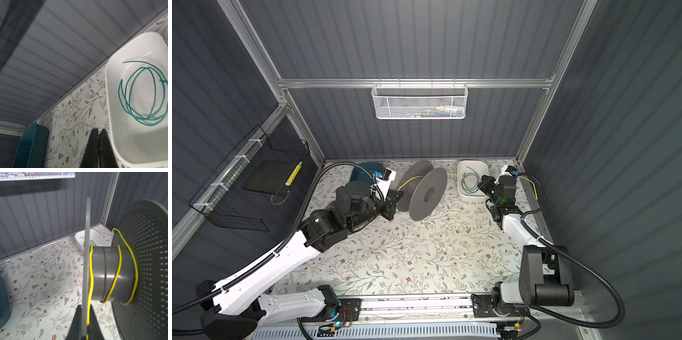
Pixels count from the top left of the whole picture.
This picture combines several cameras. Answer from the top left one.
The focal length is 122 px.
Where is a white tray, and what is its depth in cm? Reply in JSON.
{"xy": [167, 144], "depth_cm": 22.2}
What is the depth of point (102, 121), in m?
0.359
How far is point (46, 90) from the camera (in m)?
0.606
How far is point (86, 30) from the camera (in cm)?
41.4
